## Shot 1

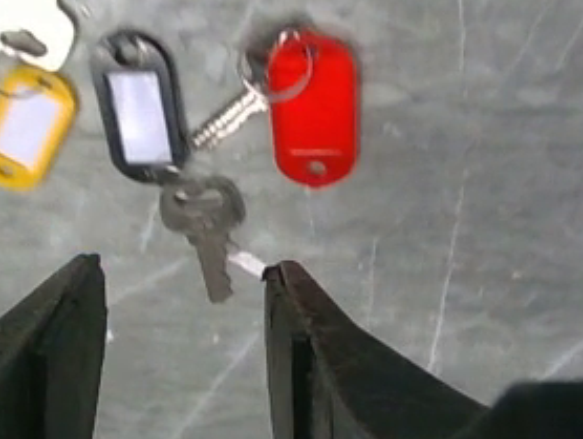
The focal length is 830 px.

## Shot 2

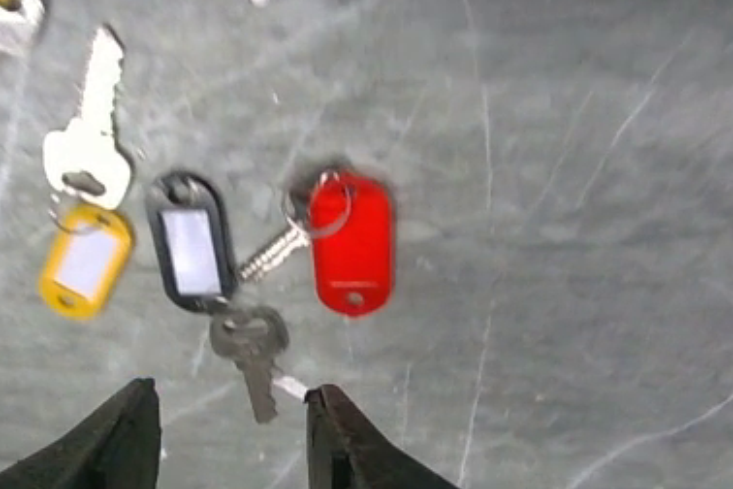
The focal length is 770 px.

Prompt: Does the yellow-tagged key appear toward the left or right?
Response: left

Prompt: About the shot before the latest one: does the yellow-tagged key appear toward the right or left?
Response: left

